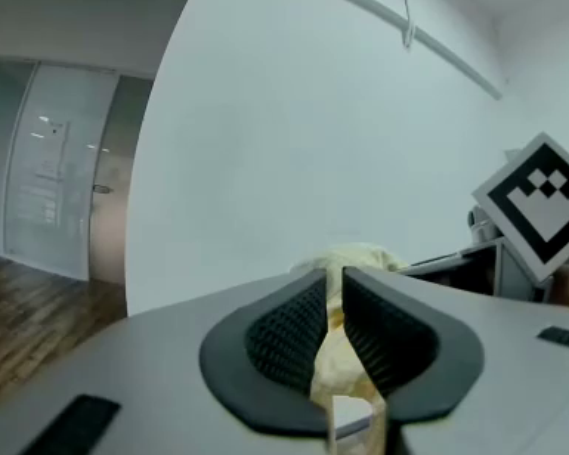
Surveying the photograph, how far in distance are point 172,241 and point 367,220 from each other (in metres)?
0.65

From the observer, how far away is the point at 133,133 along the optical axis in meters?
2.20

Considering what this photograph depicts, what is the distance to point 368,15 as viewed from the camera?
70.0 cm

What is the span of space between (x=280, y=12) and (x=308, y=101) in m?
0.39

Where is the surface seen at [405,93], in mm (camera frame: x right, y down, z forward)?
(560, -613, 812)

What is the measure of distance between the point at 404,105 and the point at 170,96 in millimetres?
950

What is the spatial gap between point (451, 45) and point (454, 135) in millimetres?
636

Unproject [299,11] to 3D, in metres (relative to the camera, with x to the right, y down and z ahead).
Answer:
(0.015, -0.839, 0.619)

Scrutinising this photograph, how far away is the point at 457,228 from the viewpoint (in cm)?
100.6

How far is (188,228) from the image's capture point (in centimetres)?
65.0

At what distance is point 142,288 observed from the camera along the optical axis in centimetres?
63.9

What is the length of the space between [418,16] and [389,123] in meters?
0.78

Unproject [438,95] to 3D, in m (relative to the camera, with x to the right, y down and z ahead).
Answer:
(0.832, -0.695, 0.881)

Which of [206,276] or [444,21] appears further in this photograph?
[444,21]

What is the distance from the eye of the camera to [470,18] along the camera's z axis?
34.37 inches

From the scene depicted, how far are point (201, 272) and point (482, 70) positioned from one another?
2.09 meters

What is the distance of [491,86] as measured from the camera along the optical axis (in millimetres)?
1017

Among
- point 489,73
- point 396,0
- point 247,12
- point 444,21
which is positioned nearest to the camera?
point 247,12

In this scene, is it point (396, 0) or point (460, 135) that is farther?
point (460, 135)

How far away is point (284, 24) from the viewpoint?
0.62 metres

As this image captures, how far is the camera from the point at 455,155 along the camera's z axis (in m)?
0.96

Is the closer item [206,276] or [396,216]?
[206,276]

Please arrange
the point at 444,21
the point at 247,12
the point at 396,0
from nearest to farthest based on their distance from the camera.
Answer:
the point at 247,12 < the point at 396,0 < the point at 444,21
